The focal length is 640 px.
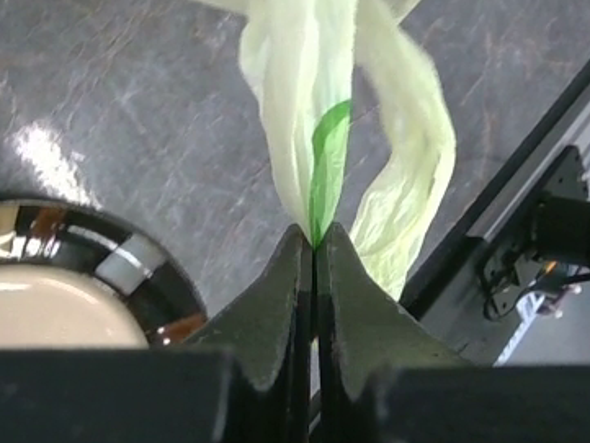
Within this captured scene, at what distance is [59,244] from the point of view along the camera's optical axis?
0.998 feet

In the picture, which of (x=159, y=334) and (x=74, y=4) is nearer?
(x=74, y=4)

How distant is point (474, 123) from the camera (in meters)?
0.543

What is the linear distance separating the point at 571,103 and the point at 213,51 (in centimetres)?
45.1

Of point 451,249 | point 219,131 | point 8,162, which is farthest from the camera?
point 451,249

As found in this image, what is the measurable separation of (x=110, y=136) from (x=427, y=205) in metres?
0.210

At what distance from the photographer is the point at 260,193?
40.3 centimetres

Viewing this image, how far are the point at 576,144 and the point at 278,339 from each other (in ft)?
2.117

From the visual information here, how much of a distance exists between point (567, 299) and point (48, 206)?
575 millimetres

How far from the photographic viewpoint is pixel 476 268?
0.565 metres

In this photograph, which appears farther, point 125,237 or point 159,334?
point 159,334

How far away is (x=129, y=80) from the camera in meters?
0.336

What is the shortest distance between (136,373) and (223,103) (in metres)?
0.350

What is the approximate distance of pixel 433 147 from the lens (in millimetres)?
173

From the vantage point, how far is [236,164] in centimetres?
38.7

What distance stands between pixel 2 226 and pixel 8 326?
0.050 metres

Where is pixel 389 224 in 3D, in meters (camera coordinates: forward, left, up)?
(0.171, -0.025, -0.001)

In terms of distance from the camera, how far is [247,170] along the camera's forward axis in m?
0.394

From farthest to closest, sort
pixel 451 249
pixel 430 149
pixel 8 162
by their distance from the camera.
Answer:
pixel 451 249 > pixel 8 162 > pixel 430 149

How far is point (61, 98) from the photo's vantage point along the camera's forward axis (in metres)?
0.315

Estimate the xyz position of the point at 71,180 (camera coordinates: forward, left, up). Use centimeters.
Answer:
(32.4, 11.2, 2.1)

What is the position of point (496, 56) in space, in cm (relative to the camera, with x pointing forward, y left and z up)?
(55.1, -17.9, 14.7)

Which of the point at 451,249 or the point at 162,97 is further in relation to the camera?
the point at 451,249
